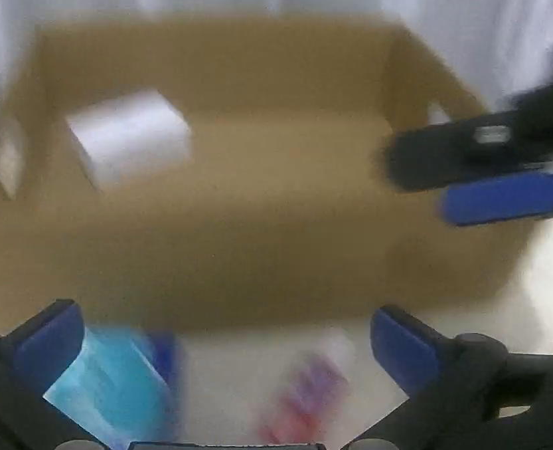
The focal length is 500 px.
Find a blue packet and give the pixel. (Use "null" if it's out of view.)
(112, 385)
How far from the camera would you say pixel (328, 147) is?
about 48.0cm
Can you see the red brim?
no
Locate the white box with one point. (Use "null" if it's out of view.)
(129, 141)
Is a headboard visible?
no
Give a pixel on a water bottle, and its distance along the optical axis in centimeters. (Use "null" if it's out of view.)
null
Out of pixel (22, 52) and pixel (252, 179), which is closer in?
pixel (22, 52)
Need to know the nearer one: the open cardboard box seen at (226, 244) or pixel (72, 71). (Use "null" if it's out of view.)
the open cardboard box seen at (226, 244)
